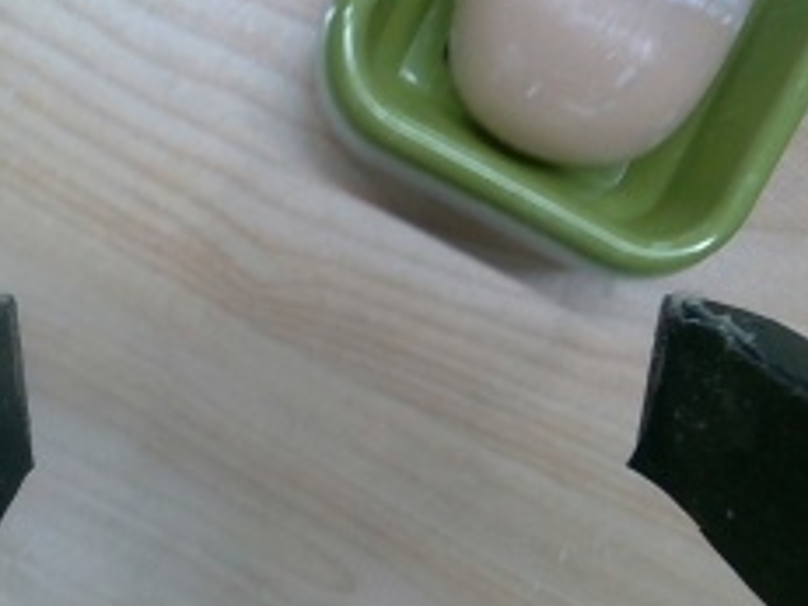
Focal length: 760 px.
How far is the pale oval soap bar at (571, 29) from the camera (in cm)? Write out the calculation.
True span ≈ 5.4 cm
Opposite edges: (452, 29), (739, 29)
Apparent span = 739 − 452 = 287 px
Distance = focal length × true span ÷ apparent span = 760 × 5.4 ÷ 287 = 14.3 cm
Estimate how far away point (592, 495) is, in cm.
19.2
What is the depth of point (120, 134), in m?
0.178
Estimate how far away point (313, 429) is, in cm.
18.9
